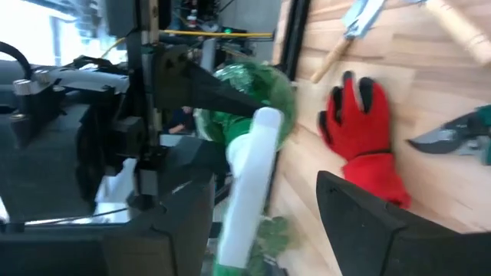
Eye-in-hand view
Treating the picture as a map oriented with south at the top, which is further south: the red glove at (354, 123) or the wooden handle at (461, 27)?
=> The wooden handle.
If the red glove at (354, 123) were pushed sideways until it fit snugly against the wooden handle at (461, 27), which way would it travel in the photo, right or left?
=> Right.
Which edge of the photo, left or right, is the red glove at (354, 123) farther from?
=> Left.
